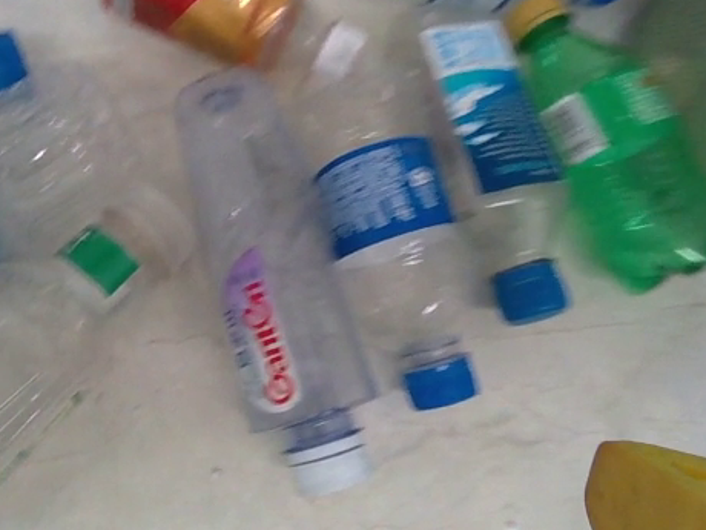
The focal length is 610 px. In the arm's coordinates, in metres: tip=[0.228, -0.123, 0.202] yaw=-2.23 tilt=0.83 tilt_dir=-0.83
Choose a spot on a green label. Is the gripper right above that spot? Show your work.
Green label: pixel (603, 123)
Spot straight below the gripper: (205, 476)
Error right in the image: about 0.175 m
Error up in the image: about 0.152 m
Image right, in the arm's axes = (cos(yaw), sin(yaw)) = (cos(-2.23), sin(-2.23)) = (-0.612, -0.790)
Image up, in the arm's axes = (-sin(yaw), cos(yaw)) = (0.790, -0.612)
Move = error right * image right + error up * image up = 0.175 * (-0.612, -0.790) + 0.152 * (0.790, -0.612) = (0.013, -0.231) m
Target = tip + move = (0.228, -0.123) + (0.013, -0.231) = (0.241, -0.354) m
Distance to move = sqrt(0.013^2 + (-0.231)^2) = 0.231 m
Lined up (within 0.02 m)? 0.231 >= 0.02, so no
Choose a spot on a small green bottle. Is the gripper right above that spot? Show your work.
Small green bottle: pixel (654, 217)
Spot straight below the gripper: (205, 476)
Error right in the image: about 0.199 m
Error up in the image: about 0.110 m
Image right, in the arm's axes = (cos(yaw), sin(yaw)) = (cos(-2.23), sin(-2.23)) = (-0.612, -0.790)
Image up, in the arm's axes = (-sin(yaw), cos(yaw)) = (0.790, -0.612)
Move = error right * image right + error up * image up = 0.199 * (-0.612, -0.790) + 0.110 * (0.790, -0.612) = (-0.035, -0.225) m
Target = tip + move = (0.228, -0.123) + (-0.035, -0.225) = (0.193, -0.348) m
Distance to move = sqrt((-0.035)^2 + (-0.225)^2) = 0.228 m
Lined up (within 0.02 m)? 0.228 >= 0.02, so no
